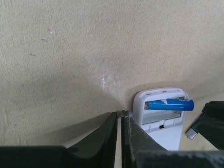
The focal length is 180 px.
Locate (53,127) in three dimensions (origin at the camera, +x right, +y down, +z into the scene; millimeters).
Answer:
(-42, 32, 135)

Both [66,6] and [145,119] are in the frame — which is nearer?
[66,6]

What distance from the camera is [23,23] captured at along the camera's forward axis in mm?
108

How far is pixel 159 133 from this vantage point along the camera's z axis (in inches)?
6.27

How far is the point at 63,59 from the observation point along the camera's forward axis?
12.3cm

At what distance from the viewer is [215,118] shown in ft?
0.502

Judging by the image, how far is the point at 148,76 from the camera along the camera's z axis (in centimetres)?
15.4

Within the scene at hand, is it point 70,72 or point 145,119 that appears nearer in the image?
point 70,72

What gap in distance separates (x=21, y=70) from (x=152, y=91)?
0.098 m

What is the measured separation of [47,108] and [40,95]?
0.011 meters

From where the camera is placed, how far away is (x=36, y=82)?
4.74 inches

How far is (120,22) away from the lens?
0.130 meters

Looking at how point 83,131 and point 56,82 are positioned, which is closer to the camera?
point 56,82

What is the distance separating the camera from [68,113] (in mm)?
136

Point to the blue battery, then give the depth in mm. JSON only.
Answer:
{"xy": [169, 104], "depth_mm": 149}

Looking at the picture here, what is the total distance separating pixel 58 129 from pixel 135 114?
0.202 feet

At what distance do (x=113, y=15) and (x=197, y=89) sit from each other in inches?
4.82

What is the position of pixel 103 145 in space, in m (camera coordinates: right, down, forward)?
(-0.004, 0.028, 0.082)
